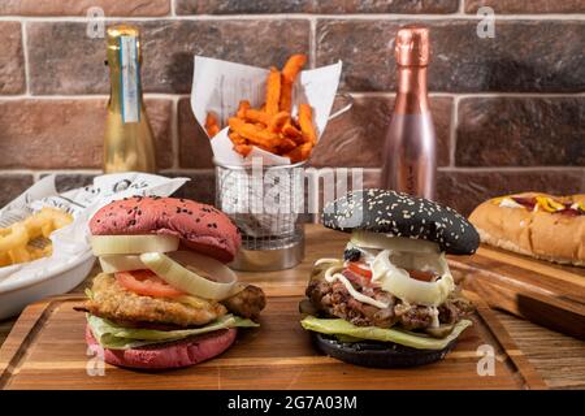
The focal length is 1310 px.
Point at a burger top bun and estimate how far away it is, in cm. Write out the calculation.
Pixel: (402, 219)
Opposite edges: (325, 206), (479, 235)
Span in pixels = sqrt((479 - 325)^2 + (235 - 206)^2) = 157 px
True span ≈ 10.8 cm
Depth = focal length * true span / span in pixels = 1310 * 10.8 / 157 = 90.1 cm
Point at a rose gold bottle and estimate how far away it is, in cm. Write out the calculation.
Pixel: (411, 120)
Opposite edges: (411, 194), (412, 26)
Span in pixels = sqrt((412 - 411)^2 + (194 - 26)^2) = 168 px
True span ≈ 14.2 cm
Depth = focal length * true span / span in pixels = 1310 * 14.2 / 168 = 110.7 cm
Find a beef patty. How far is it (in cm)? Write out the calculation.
Pixel: (381, 316)
Opposite edges: (307, 295), (468, 313)
Span in pixels = sqrt((468 - 307)^2 + (313 - 295)^2) = 162 px
True span ≈ 11.1 cm
Depth = focal length * true span / span in pixels = 1310 * 11.1 / 162 = 89.8 cm
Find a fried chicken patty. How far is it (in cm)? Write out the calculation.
Pixel: (165, 307)
Opposite edges: (79, 308), (263, 308)
Span in pixels = 263 - 79 = 184 px
True span ≈ 12.3 cm
Depth = focal length * true span / span in pixels = 1310 * 12.3 / 184 = 87.6 cm
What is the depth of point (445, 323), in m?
0.908
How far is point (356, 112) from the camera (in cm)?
118.4
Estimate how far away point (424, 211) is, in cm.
90.9
